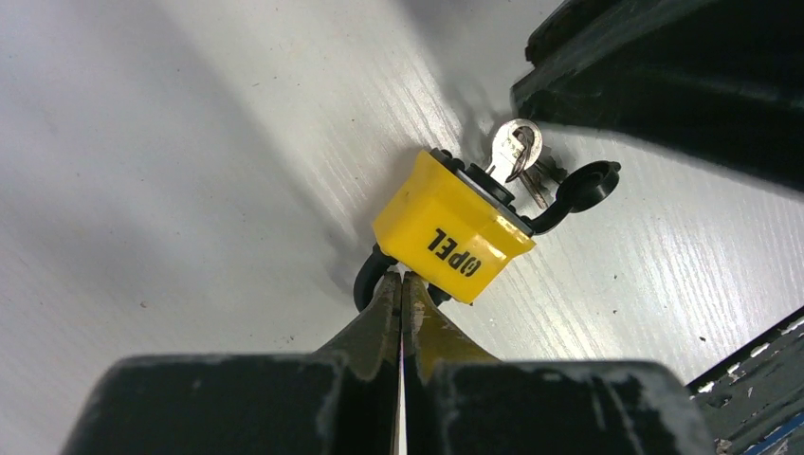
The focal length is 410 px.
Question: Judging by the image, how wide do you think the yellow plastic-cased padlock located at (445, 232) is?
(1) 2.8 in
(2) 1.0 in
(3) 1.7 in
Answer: 3

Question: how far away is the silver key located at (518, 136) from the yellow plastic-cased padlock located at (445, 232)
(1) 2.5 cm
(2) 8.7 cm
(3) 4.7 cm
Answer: 3

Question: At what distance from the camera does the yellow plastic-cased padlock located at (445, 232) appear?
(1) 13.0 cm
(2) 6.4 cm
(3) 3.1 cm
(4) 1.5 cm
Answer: 1

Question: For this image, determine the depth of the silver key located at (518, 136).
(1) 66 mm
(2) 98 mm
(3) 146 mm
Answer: 3

